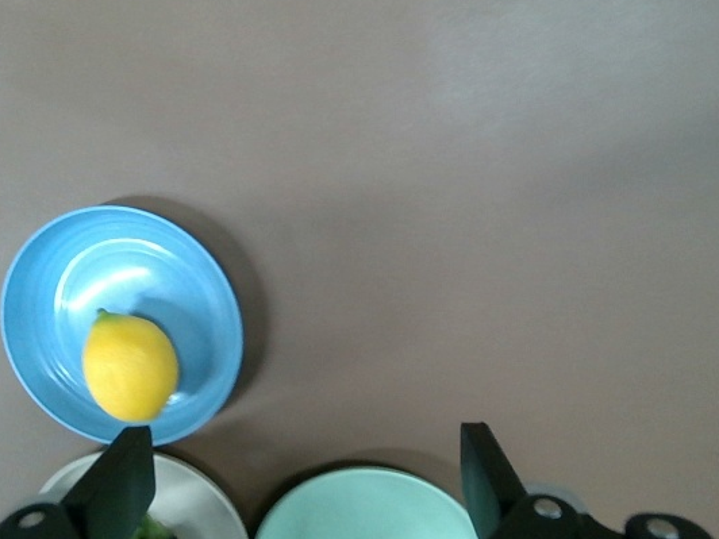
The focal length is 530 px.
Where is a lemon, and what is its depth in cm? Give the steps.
Position in the image: (130, 368)
Endpoints: (114, 416), (145, 321)
Apparent size = √((145 − 114)² + (416 − 321)²) = 100 px
Real size ≈ 7.3 cm
Distance from the camera = focal length × real size / apparent size = 530 × 7.3 / 100 = 38.7 cm
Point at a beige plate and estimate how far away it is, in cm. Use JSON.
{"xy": [197, 509], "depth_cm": 44.8}
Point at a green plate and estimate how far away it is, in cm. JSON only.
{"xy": [366, 524], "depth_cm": 44.2}
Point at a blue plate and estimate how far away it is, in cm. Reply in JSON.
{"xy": [43, 281], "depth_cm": 42.2}
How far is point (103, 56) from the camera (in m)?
0.40
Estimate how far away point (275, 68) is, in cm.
38.5
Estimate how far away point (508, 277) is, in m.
0.40
